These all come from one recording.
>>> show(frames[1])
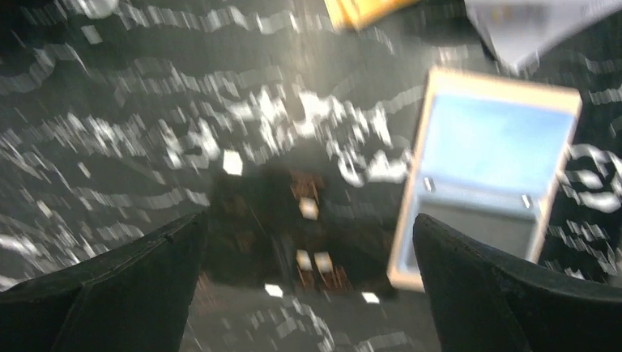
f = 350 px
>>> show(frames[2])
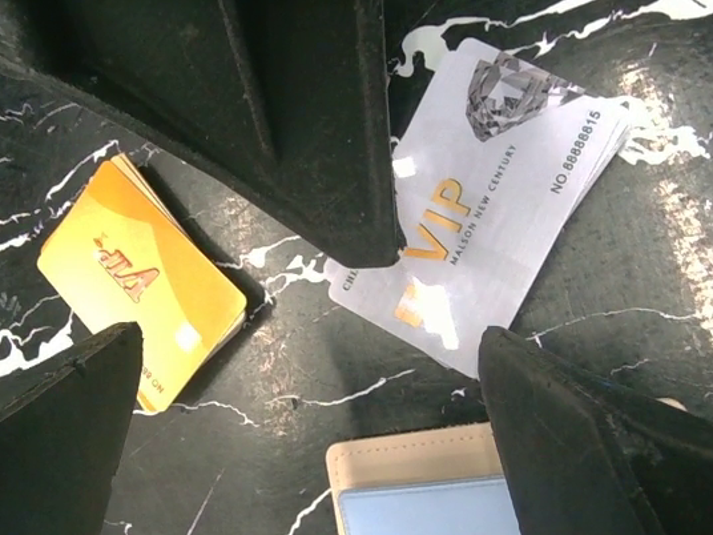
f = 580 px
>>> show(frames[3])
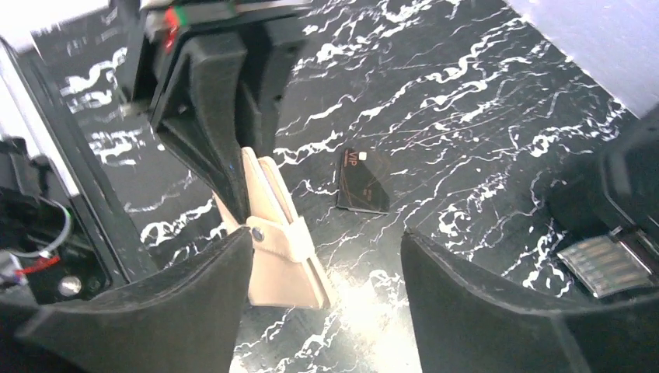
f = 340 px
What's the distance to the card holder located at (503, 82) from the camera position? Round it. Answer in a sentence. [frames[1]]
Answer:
That's 0.24 metres.
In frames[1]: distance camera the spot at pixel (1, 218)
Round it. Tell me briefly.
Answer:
Approximately 0.28 metres.
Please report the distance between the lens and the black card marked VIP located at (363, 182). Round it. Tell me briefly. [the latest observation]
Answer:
0.44 metres, roughly.
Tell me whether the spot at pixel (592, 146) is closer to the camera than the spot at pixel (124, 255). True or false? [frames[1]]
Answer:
false
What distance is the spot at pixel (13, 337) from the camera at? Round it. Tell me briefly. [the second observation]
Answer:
Depth: 0.24 metres.
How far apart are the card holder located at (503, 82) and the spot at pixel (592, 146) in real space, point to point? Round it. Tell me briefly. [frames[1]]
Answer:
Just about 0.08 metres.
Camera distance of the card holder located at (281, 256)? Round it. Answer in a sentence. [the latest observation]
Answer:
That's 0.21 metres.
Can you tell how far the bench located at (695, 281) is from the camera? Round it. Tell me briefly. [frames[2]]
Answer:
Approximately 0.16 metres.
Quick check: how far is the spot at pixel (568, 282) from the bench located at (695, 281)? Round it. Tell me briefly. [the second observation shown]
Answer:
approx 0.03 metres
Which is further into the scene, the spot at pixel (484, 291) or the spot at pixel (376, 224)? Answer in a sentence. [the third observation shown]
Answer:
The spot at pixel (376, 224) sits farther back.
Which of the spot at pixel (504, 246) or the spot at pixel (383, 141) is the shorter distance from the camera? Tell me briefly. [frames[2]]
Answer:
The spot at pixel (383, 141), it seems.
